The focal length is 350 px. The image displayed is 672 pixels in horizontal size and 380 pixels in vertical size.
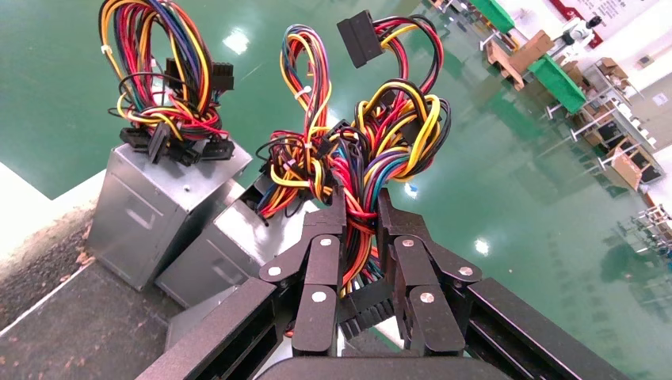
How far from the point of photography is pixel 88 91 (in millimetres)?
1309

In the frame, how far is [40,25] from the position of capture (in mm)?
1344

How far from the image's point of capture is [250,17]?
7.759ft

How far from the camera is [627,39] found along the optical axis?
14.633 ft

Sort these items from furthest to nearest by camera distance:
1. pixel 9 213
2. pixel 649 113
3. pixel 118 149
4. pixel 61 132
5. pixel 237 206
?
pixel 649 113
pixel 61 132
pixel 9 213
pixel 237 206
pixel 118 149

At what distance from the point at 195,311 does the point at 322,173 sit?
0.742 feet

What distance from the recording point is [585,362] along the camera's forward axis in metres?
0.071

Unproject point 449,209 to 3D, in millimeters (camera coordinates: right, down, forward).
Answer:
(768, 109, 2384)

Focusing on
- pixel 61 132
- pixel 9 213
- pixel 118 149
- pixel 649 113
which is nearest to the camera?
pixel 118 149

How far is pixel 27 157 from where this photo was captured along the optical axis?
106.9cm

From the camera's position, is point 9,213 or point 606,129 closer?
point 9,213

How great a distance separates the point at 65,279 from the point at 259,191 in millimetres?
188

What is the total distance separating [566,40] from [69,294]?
530.5 centimetres

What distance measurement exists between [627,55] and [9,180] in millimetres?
6186

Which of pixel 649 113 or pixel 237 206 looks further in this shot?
pixel 649 113

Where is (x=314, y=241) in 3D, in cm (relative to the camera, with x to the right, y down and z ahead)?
(-0.8, 1.6, 11.5)

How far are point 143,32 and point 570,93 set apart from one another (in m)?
5.252

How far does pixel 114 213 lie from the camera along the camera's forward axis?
258mm

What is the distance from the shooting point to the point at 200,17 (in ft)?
6.725

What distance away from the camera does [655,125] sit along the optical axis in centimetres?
469.5

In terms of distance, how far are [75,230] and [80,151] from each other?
1.075 meters

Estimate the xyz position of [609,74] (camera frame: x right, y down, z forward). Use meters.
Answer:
(3.724, -1.643, 4.695)

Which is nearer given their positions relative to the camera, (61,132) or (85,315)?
(85,315)
